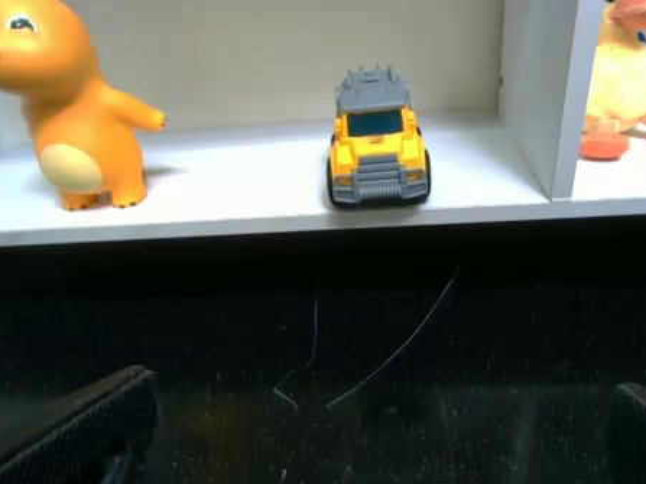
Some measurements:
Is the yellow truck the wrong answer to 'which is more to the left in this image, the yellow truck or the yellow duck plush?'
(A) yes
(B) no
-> B
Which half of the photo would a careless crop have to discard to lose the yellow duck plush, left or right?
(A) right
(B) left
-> A
